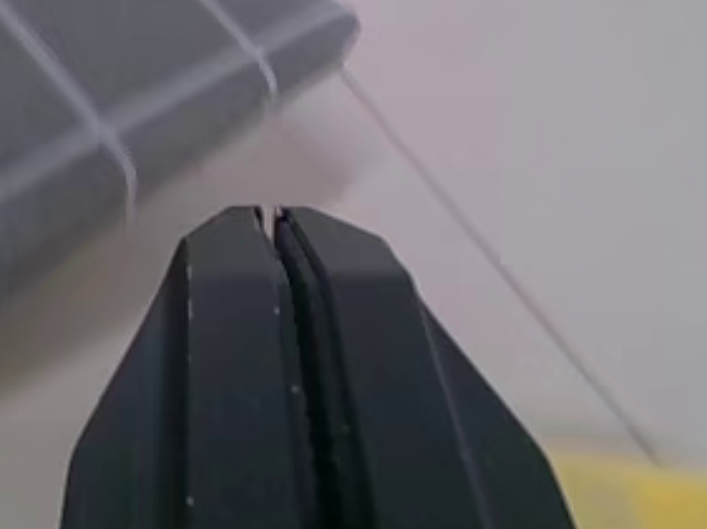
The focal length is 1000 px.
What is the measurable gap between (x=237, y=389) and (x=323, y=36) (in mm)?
148

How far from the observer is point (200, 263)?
0.08 meters

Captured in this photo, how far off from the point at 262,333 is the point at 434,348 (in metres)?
0.01

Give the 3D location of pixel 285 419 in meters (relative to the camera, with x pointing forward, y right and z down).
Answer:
(0.066, -0.005, 0.010)

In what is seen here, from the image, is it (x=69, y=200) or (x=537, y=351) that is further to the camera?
(x=537, y=351)

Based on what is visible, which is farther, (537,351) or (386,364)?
(537,351)

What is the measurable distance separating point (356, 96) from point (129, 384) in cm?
20.0

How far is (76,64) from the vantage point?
158 millimetres

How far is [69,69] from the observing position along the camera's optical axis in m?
0.16

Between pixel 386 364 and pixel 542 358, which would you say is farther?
pixel 542 358

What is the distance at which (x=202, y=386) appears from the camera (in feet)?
0.22

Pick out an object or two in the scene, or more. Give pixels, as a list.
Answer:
- highlighter (668,525)

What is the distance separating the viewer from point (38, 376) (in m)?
0.15

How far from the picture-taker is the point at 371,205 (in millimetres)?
240

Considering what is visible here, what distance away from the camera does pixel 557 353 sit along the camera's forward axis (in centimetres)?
24.9

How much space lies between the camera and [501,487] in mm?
68

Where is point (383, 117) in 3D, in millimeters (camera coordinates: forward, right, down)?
(266, 7, -39)
